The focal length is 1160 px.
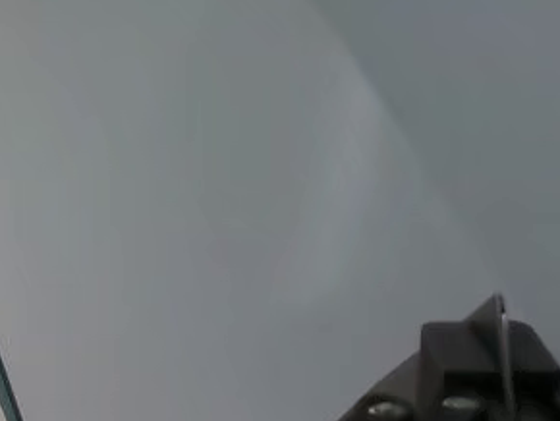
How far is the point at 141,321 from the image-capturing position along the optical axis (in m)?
0.584

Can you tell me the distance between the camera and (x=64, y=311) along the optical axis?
2.381ft

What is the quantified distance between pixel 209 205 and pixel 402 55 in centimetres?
16.3

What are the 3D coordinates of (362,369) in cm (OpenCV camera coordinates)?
(2.6, 5.1, 38.4)

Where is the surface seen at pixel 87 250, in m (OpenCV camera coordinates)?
(-0.105, 0.022, 0.634)

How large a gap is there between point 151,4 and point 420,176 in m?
0.172

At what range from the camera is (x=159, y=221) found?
513mm

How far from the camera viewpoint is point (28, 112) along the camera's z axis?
0.663 m

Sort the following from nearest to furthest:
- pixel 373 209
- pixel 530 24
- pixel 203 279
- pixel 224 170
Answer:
pixel 530 24 → pixel 373 209 → pixel 224 170 → pixel 203 279

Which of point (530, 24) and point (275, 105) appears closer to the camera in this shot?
point (530, 24)

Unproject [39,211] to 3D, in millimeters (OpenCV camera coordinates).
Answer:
(-147, 1, 707)

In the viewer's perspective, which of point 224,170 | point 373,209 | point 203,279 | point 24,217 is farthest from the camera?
point 24,217

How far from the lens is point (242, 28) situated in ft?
1.271

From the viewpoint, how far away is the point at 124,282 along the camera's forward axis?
1.947 feet

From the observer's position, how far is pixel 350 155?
1.148ft

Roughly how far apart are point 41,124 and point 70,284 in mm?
104

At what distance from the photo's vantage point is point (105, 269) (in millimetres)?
618

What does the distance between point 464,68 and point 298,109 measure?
0.088 meters

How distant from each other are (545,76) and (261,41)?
132mm

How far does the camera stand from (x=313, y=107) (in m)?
0.360

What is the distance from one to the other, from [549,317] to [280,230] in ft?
0.439

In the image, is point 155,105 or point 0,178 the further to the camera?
point 0,178

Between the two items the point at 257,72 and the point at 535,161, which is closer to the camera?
the point at 535,161
